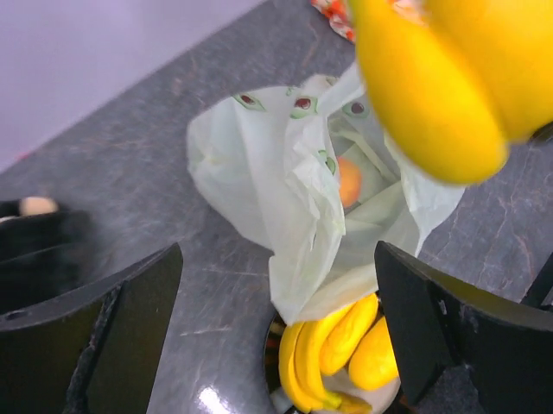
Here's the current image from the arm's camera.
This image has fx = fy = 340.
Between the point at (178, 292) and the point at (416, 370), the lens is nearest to the point at (416, 370).
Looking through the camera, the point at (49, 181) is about 51 cm away.
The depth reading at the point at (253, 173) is 39 cm.
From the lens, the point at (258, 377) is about 45 cm away.
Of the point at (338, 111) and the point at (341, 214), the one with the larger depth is the point at (338, 111).
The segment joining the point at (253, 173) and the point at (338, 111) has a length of 26 cm.
